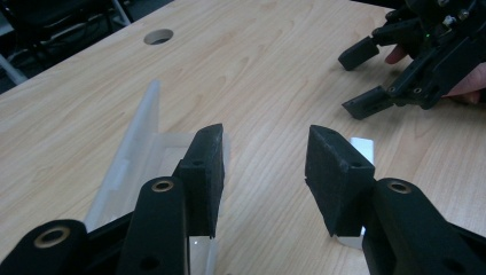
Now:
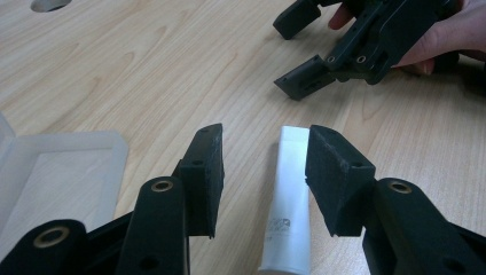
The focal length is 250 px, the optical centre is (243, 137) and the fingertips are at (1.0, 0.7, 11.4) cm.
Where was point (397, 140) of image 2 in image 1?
[445, 154]
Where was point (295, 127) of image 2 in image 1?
[360, 139]
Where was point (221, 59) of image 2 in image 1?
[295, 84]
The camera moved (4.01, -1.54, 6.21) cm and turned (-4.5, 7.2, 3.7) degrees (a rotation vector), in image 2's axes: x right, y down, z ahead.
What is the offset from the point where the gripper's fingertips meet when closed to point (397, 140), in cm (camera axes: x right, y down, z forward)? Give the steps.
Same point in image 1: (445, 154)
Lens distortion: small
Without the rotation = (445, 154) rotated by (4.5, -7.2, -3.7) degrees = (398, 123)
Parallax in y = 123 - 140 = -17 px
Pixels from centre = 123 - 137 = -14 px
Depth = (focal length × move down - pixels from centre × move ahead) / parallax = (250 × (-1.54) - (-14) × 6.21) / (-17) = (-385 - (-86.94)) / (-17) = -298.06 / (-17) = 17.5 cm
Right of the camera = (x - centre x) × depth / focal length = (397 - 243) × 17.5 / 250 = 10.8 cm
Down from the camera = (y - centre y) × depth / focal length = (140 - 137) × 17.5 / 250 = 0.2 cm
From the fingertips = (right, down, depth) - fingertips = (10.8, 0.2, 17.5) - (1.0, 0.7, 11.4) = (9.8, -0.5, 6.1) cm
Between the fingers? no
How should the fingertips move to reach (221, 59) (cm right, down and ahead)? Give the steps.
Same point in image 1: (295, 84)
Lens distortion: small
Without the rotation = (295, 84) rotated by (4.5, -7.2, -3.7) degrees = (259, 62)
Parallax in x = 259 - 221 = 38 px
Pixels from centre = 259 - 243 = 16 px
Depth = (focal length × move right - pixels from centre × move ahead) / parallax = (250 × 4.01 - 16 × 6.21) / 38 = (1002.5 - 99.36) / 38 = 903.14 / 38 = 23.8 cm
Right of the camera = (x - centre x) × depth / focal length = (221 - 243) × 23.8 / 250 = -2.1 cm
Down from the camera = (y - centre y) × depth / focal length = (59 - 137) × 23.8 / 250 = -7.4 cm
From the fingertips = (right, down, depth) - fingertips = (-2.1, -7.4, 23.8) - (1.0, 0.7, 11.4) = (-3.1, -8.1, 12.4) cm
Between the fingers? no
